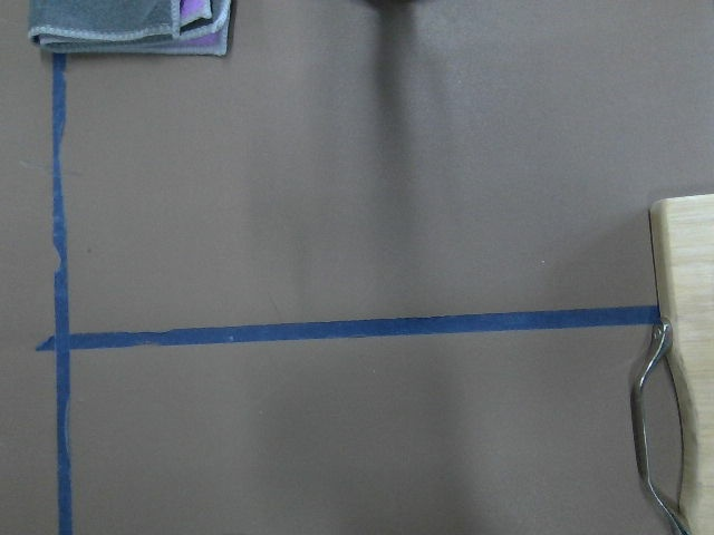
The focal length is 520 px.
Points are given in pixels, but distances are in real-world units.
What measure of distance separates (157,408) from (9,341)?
4.41 inches

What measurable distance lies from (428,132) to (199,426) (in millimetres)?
224

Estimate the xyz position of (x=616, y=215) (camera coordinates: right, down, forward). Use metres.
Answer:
(0.142, -0.028, 0.284)

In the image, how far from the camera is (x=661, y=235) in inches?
10.54

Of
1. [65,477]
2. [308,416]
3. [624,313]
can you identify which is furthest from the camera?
[65,477]

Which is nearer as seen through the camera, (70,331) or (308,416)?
(308,416)

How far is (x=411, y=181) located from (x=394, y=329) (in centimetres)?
8.7

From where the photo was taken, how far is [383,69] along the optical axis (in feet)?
1.008

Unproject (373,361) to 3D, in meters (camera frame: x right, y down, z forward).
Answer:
(0.009, 0.056, 0.299)

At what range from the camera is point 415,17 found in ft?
1.004

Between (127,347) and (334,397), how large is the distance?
0.134m

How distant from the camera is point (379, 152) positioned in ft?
1.001

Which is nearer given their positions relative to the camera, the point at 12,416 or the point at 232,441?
the point at 232,441

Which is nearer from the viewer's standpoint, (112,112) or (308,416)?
(308,416)

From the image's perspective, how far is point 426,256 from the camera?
29.8cm

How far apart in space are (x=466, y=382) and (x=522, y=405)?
3.2cm

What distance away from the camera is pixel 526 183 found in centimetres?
29.2

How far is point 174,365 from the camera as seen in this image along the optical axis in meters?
0.317

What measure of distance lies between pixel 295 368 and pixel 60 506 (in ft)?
0.579

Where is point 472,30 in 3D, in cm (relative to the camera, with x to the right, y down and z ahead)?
(6.6, -13.7, 30.1)

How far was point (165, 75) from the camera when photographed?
1.076 ft

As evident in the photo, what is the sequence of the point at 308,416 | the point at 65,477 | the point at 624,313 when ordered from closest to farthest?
the point at 624,313, the point at 308,416, the point at 65,477

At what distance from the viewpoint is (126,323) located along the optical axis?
323 mm
